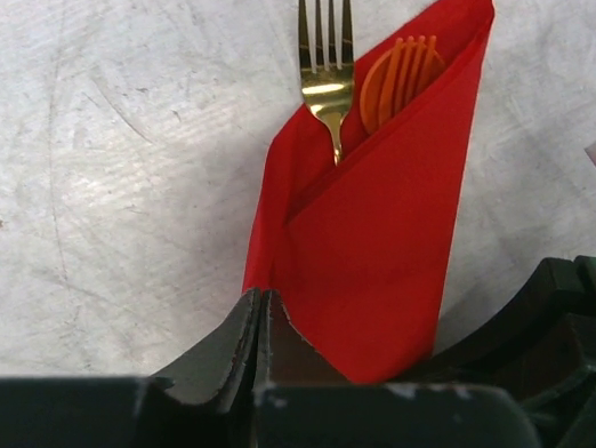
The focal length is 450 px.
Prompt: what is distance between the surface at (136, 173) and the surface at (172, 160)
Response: 17 mm

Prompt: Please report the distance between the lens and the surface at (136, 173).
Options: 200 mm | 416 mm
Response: 200 mm

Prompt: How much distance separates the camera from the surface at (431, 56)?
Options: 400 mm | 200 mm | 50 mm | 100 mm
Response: 200 mm

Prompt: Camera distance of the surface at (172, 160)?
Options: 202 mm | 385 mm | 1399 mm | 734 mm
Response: 202 mm

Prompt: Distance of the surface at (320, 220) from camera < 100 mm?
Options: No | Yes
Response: No

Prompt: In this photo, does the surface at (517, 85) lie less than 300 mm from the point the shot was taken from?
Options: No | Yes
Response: Yes

